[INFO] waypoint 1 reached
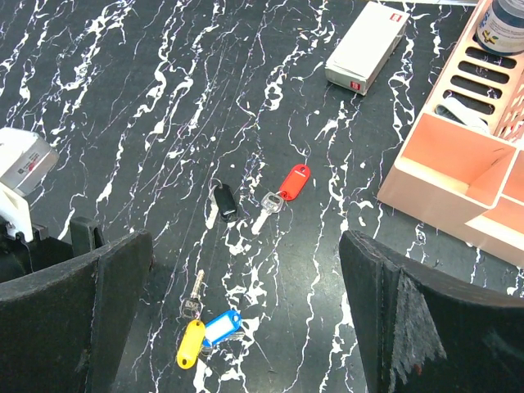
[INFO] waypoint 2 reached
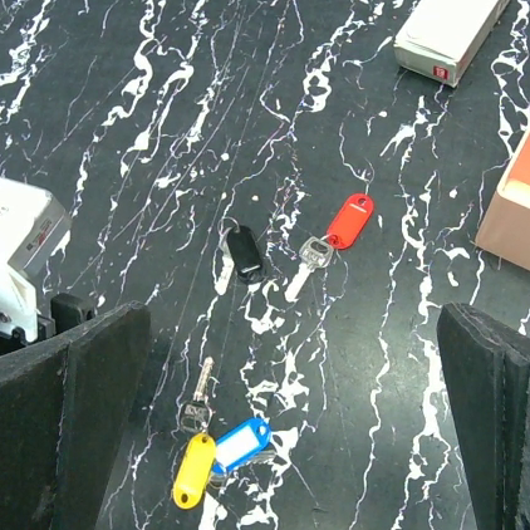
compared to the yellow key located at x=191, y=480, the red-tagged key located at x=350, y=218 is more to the right in this shot.
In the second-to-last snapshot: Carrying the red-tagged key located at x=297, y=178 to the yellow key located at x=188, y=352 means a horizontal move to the left in the frame.
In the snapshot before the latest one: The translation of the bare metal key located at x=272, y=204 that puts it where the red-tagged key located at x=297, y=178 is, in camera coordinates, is 0.03 m right, 0.03 m up and 0.00 m forward.
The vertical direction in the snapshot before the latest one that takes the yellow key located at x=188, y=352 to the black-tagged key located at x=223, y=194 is up.
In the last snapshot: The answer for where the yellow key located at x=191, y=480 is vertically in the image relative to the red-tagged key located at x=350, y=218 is down.
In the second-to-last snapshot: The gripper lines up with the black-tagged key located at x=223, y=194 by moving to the left.
